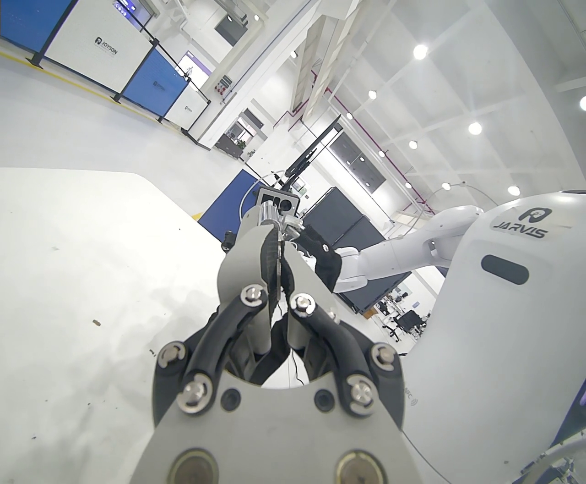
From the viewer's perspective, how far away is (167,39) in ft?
15.627

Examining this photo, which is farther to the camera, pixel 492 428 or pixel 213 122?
pixel 213 122

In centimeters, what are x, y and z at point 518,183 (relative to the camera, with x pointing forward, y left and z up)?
(356.8, -424.0, 111.4)

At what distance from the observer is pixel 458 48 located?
2.752 meters

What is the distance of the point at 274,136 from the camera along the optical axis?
6.774 metres

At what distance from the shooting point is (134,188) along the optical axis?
60.7 centimetres

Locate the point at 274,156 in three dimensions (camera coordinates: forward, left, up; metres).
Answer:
(6.886, 0.198, 2.833)

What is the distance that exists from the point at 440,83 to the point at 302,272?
5035mm

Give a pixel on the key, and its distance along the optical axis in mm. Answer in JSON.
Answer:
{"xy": [270, 215], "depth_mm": 195}

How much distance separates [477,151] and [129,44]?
19.740 feet

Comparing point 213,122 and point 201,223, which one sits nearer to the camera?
point 201,223

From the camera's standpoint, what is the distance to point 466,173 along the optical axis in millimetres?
4487

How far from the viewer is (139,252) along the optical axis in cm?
43.3

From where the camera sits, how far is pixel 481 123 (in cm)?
334.9

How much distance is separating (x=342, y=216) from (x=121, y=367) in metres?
4.243

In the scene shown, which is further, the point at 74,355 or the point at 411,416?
the point at 411,416

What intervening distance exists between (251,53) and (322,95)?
2909 millimetres

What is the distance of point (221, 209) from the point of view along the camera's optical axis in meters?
1.251
